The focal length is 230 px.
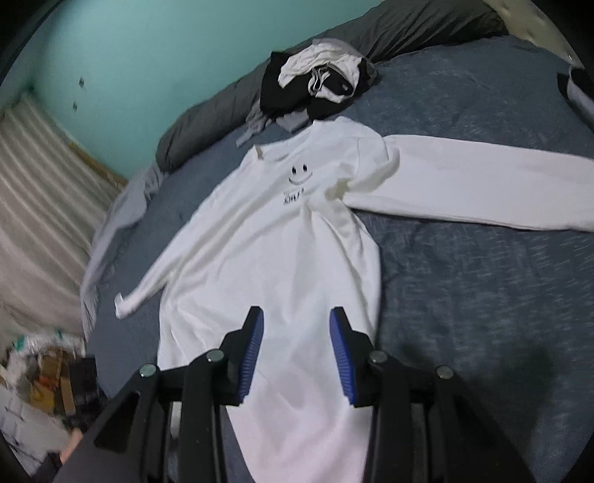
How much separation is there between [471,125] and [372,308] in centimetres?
31.3

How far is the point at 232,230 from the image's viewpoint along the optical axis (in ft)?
1.27

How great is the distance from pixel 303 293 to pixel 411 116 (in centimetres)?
35.2

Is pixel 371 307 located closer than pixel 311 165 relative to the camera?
Yes

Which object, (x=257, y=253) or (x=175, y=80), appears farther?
(x=175, y=80)

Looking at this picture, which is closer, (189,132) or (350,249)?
(350,249)

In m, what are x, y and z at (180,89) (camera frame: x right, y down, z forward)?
(-0.701, -1.004, 0.963)

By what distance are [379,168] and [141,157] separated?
6.309ft

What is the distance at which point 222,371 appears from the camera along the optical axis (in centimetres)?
7.5

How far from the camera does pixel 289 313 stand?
0.24 metres

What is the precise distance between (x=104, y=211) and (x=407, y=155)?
224.7 centimetres

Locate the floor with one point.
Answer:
(25, 427)

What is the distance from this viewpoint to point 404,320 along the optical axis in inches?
7.05

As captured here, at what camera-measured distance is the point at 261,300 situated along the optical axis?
0.27 metres

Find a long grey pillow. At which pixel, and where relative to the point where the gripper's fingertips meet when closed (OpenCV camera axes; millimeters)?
[208, 123], offset (-411, -648, 734)

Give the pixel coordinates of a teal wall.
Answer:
(149, 56)

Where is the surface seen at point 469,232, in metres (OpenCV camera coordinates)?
(0.166, -0.023, 0.172)

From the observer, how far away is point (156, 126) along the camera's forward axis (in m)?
1.18

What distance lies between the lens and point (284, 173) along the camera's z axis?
1.264 feet

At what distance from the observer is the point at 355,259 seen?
23.0 cm
